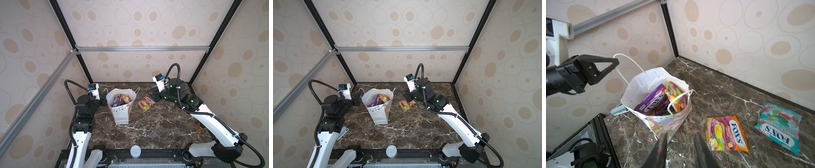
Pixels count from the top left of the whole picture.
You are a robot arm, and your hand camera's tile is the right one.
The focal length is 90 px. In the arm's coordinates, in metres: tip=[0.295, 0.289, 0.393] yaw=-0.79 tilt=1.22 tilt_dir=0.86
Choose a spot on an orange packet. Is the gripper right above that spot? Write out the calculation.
Orange packet: at (675, 97)
Where the gripper would land: (699, 166)
Gap right in the image ~ -0.049 m
Gap up in the image ~ 0.167 m
Image right, in the arm's axes = (cos(yaw), sin(yaw)) = (cos(-0.79), sin(-0.79)) = (0.704, -0.710)
Image up, in the arm's axes = (-sin(yaw), cos(yaw)) = (0.710, 0.704)
Move = gap right * image right + gap up * image up = -0.049 * (0.704, -0.710) + 0.167 * (0.710, 0.704) = (0.084, 0.152) m
Target = tip + move = (0.295, 0.289) + (0.084, 0.152) = (0.379, 0.441) m
Distance to move = sqrt(0.084**2 + 0.152**2) = 0.174 m
Lined up (within 0.02 m)? 0.174 >= 0.02, so no
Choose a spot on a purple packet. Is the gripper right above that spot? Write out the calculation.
Purple packet: at (652, 99)
Where the gripper would land: (699, 166)
Gap right in the image ~ -0.131 m
Gap up in the image ~ 0.162 m
Image right, in the arm's axes = (cos(yaw), sin(yaw)) = (cos(-0.79), sin(-0.79)) = (0.704, -0.710)
Image up, in the arm's axes = (-sin(yaw), cos(yaw)) = (0.710, 0.704)
Move = gap right * image right + gap up * image up = -0.131 * (0.704, -0.710) + 0.162 * (0.710, 0.704) = (0.023, 0.207) m
Target = tip + move = (0.295, 0.289) + (0.023, 0.207) = (0.318, 0.496) m
Distance to move = sqrt(0.023**2 + 0.207**2) = 0.208 m
Lined up (within 0.02 m)? 0.208 >= 0.02, so no
